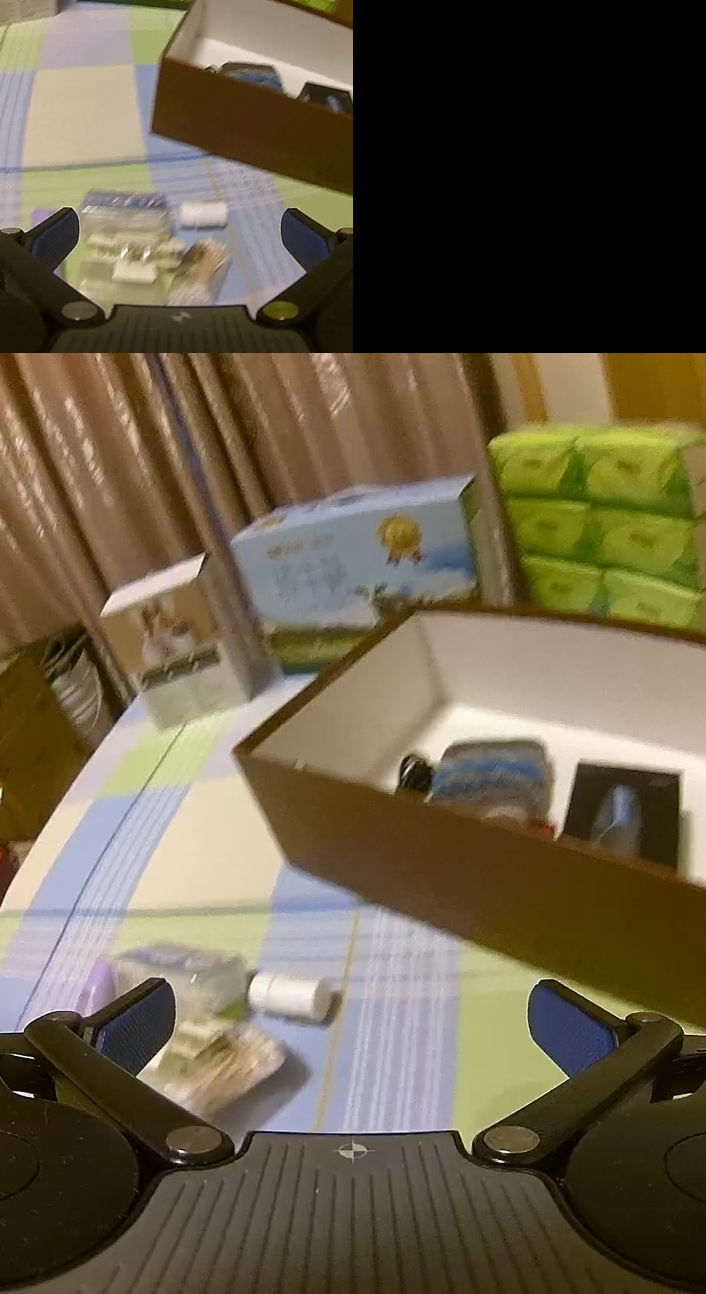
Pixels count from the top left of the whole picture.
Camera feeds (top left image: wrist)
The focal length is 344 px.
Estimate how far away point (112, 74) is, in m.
0.480
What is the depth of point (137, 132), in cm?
41.7
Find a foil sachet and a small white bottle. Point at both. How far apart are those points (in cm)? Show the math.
Foil sachet: at (201, 265), depth ≈ 27.2 cm
Small white bottle: at (204, 215), depth ≈ 33.1 cm
Gap in the image plane ≈ 2.9 cm
Depth gap = 33.1 - 27.2 = 5.9 cm
Distance = √(gap in the image plane² + depth gap²) = √(2.9² + 5.9²) = 6.6 cm
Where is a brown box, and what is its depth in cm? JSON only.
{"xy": [282, 136], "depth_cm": 35.9}
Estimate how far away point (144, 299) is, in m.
0.262
